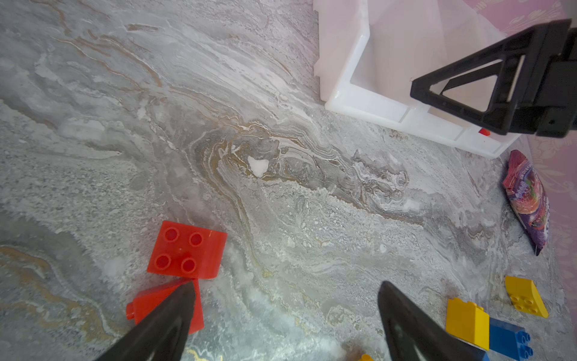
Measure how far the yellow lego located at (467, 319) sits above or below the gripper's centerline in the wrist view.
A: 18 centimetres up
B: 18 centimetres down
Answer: B
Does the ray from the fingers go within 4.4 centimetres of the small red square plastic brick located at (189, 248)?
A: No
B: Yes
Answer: A
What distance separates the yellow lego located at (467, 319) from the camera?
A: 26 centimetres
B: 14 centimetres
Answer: A
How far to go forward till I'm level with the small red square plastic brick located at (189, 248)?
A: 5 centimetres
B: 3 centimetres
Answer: A
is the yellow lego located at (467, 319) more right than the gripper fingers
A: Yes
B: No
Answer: A
